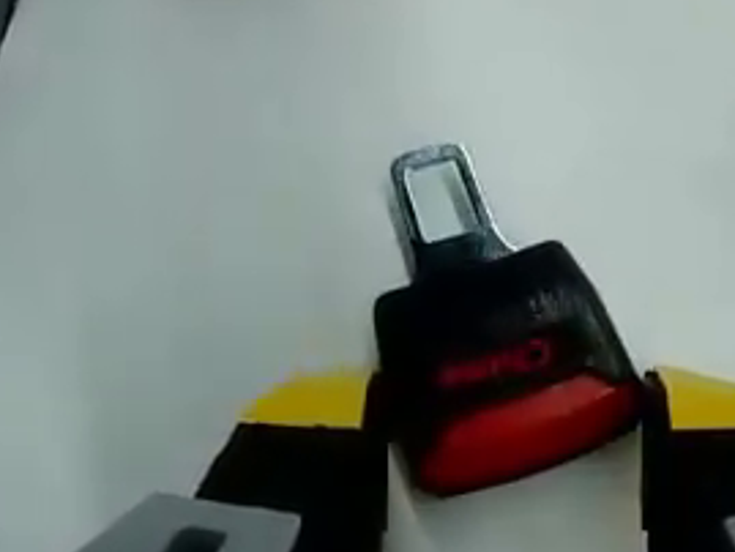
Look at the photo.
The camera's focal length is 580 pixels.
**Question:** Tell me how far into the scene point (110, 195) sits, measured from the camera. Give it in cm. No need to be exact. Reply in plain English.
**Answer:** The distance from the camera to point (110, 195) is 20 centimetres.

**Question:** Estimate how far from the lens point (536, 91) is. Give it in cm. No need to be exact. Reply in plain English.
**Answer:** The estimated depth of point (536, 91) from the camera is 17 centimetres.

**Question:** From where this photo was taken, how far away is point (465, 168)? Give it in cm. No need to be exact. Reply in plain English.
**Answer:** In this image, the depth of point (465, 168) is roughly 16 centimetres.

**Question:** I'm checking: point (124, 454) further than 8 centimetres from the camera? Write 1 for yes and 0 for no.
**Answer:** 1

